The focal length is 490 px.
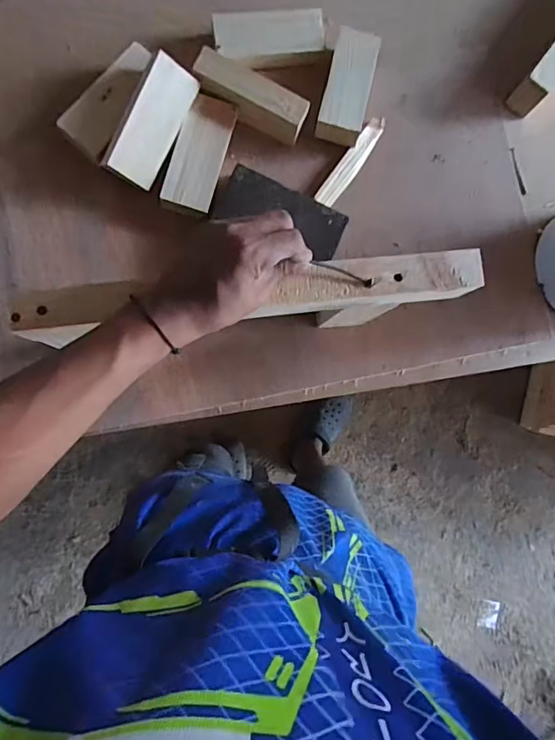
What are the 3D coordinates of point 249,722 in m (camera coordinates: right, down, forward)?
(-0.011, 0.142, 0.197)

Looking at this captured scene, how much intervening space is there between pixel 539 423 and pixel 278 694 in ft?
4.68

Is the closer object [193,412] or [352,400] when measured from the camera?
[193,412]

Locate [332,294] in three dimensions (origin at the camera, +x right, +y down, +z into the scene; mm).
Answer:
(50, -69, 445)

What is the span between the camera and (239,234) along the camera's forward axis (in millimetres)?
363

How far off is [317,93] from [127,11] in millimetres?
258

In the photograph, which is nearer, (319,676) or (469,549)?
(319,676)

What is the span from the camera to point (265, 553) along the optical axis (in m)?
0.41

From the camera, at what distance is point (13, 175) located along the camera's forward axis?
619 mm

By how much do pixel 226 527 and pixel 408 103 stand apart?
0.62 metres

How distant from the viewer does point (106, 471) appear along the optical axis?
140.3 centimetres

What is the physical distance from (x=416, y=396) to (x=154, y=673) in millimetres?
1356

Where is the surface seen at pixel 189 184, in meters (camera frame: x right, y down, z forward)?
(-0.112, -0.234, 0.615)

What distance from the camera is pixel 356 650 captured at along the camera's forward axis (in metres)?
0.31

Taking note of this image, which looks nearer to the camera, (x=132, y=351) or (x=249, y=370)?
(x=132, y=351)

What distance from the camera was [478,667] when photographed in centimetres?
144.3

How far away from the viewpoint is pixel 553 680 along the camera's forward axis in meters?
1.48

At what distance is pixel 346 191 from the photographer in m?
0.67

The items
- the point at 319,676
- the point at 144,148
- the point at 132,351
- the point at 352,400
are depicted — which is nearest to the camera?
the point at 319,676

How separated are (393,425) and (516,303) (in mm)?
850

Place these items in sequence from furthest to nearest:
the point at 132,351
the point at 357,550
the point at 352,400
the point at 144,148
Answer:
the point at 352,400 > the point at 144,148 > the point at 357,550 > the point at 132,351

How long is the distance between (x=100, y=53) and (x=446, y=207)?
1.650ft

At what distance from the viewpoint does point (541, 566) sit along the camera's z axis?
59.18 inches
